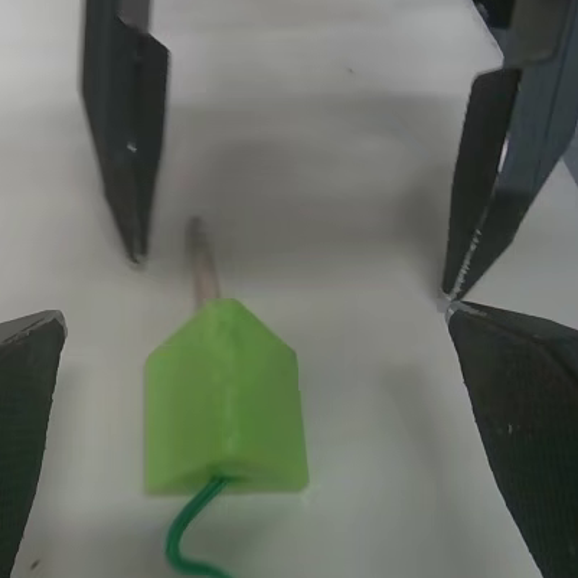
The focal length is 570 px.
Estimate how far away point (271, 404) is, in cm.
9.9
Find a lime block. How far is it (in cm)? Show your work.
Location: (224, 399)
Edges: (222, 299), (226, 476)
Apparent size = √((226 − 222)² + (476 − 299)²) = 177 px
Physical size ≈ 2.9 cm
Depth = focal length × physical size ÷ apparent size = 570 × 2.9 ÷ 177 = 9.3 cm
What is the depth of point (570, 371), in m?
0.069
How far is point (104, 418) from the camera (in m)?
0.113
